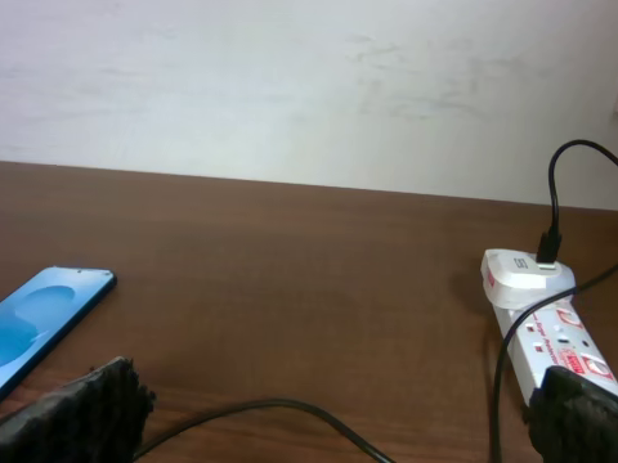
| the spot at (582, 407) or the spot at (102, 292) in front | The spot at (582, 407) |
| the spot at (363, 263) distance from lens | 45.1 centimeters |
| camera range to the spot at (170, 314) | 37.6 centimeters |
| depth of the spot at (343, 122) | 58.7 centimeters |
